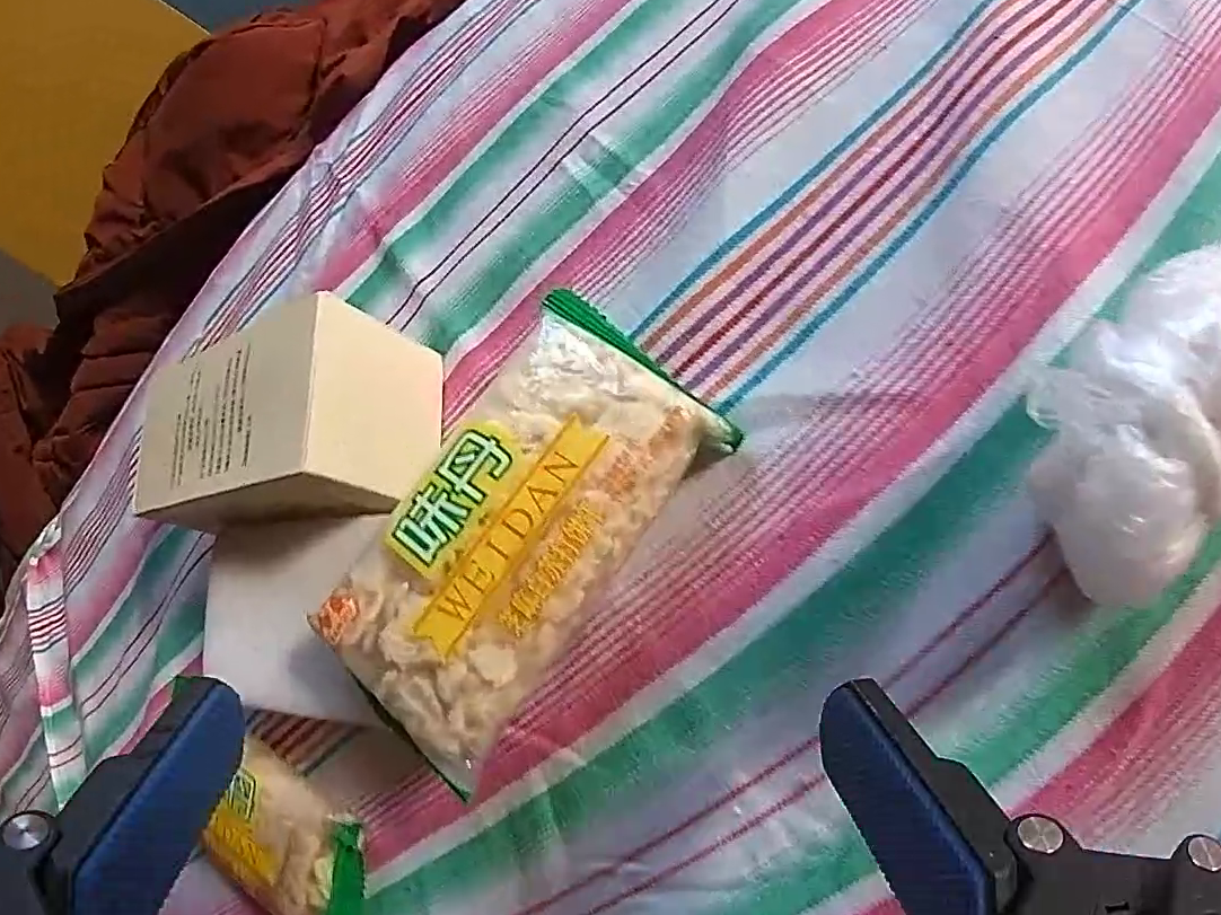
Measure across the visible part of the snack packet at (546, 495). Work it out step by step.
Real span ≈ 9.8 cm
Edges: (383, 710), (649, 361)
Apparent span = √((649 - 383)² + (710 - 361)²) = 439 px
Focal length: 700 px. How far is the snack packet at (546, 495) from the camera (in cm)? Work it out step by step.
Depth = focal length · real span / apparent span = 700 · 9.8 / 439 = 15.6 cm
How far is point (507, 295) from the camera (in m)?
0.201
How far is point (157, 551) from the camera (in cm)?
28.5
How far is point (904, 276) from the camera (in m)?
0.137
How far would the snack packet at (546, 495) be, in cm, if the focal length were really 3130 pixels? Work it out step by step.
Depth = focal length · real span / apparent span = 3130 · 9.8 / 439 = 69.9 cm
